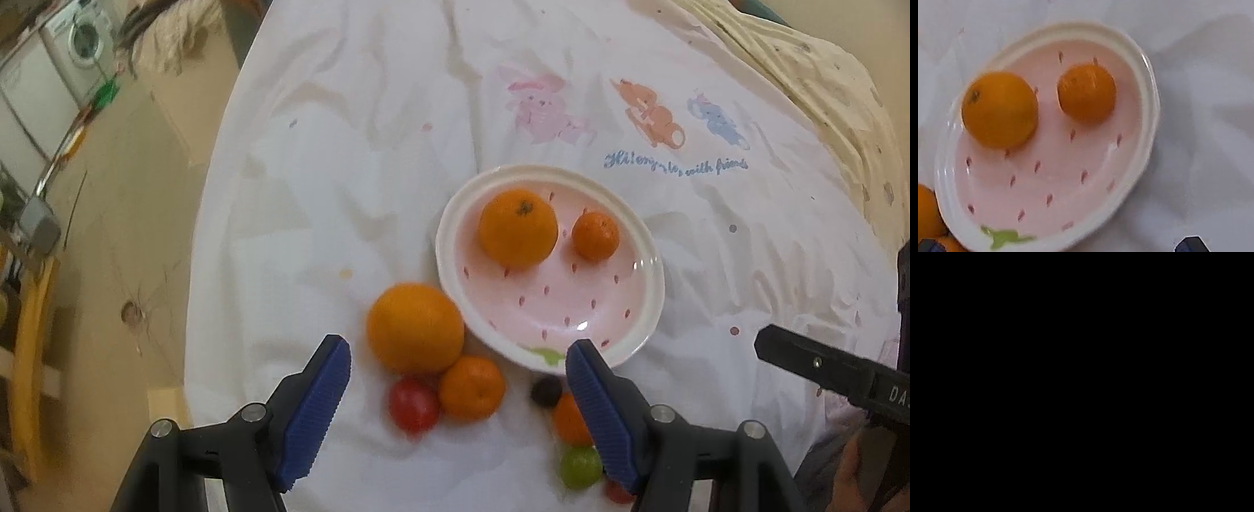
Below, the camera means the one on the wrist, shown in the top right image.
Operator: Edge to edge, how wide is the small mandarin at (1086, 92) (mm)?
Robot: about 43 mm
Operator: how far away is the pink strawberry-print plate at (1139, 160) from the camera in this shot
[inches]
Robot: about 8.7 in
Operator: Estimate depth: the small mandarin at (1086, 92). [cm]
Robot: about 25.9 cm
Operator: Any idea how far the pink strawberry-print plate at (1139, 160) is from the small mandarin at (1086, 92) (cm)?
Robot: about 6.6 cm
